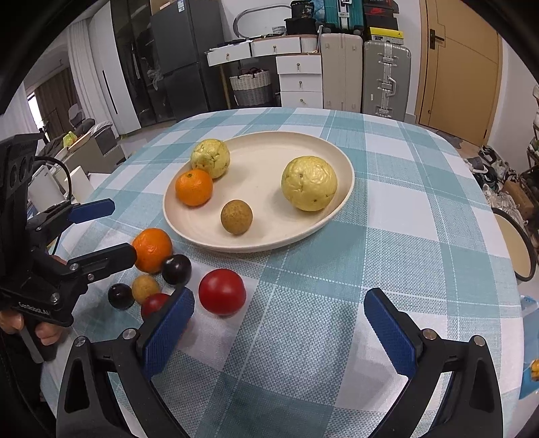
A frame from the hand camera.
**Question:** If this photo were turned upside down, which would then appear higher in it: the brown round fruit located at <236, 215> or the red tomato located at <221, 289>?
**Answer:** the red tomato

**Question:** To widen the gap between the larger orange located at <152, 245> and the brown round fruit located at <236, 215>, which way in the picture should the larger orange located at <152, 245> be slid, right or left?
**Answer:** left

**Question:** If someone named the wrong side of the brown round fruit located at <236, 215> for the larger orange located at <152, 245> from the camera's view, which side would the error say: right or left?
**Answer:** right

